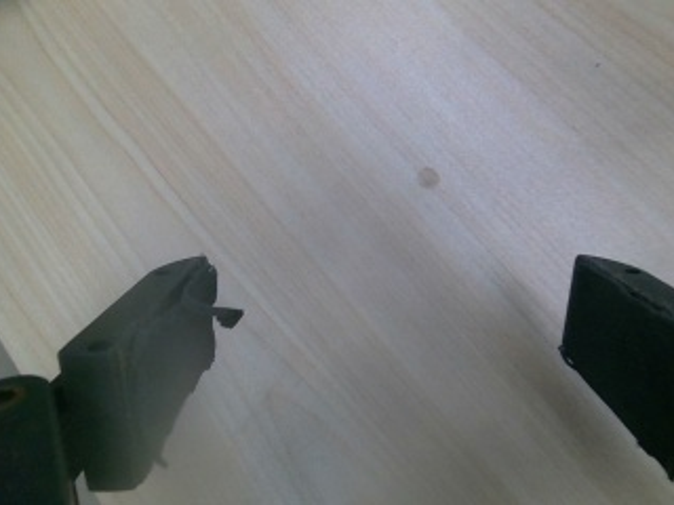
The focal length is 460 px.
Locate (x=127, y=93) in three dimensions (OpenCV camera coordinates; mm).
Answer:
(-76, -58, 167)

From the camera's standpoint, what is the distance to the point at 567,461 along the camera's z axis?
4.84 inches

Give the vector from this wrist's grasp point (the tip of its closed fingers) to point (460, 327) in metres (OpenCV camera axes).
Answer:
(0.024, 0.015, 0.020)

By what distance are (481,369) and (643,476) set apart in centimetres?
4.9

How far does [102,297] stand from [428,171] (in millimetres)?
120

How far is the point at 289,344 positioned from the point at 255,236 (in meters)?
0.04

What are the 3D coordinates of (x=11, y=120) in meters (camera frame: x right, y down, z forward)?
(-0.125, -0.051, 0.178)

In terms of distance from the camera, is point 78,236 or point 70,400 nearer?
point 70,400

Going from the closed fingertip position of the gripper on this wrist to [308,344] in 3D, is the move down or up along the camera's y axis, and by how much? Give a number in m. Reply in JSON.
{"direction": "down", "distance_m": 0.022}

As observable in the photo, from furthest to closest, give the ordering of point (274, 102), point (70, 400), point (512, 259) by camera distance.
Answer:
point (274, 102)
point (512, 259)
point (70, 400)

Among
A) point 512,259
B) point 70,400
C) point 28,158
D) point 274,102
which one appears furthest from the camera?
point 28,158

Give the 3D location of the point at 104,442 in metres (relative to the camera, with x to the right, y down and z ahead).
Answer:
(-0.033, 0.027, 0.066)

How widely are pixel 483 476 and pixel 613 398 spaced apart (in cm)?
6.1

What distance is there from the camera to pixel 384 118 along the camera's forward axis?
142mm

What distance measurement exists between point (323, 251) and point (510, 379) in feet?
0.22

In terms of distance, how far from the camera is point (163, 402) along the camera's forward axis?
76mm

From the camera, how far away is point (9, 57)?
0.18m

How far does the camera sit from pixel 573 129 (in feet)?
0.42

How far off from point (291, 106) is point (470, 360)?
3.84 inches

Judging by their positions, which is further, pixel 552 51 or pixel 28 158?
pixel 28 158

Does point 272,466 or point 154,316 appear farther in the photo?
point 272,466

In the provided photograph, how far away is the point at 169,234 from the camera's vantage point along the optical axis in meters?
0.16

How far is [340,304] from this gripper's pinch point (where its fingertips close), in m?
0.03

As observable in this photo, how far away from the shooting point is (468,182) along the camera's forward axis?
135mm

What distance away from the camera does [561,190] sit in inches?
5.06

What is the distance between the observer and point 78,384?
0.209 feet

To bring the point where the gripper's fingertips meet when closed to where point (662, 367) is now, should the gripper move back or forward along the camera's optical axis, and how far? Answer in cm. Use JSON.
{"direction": "back", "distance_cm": 4.4}
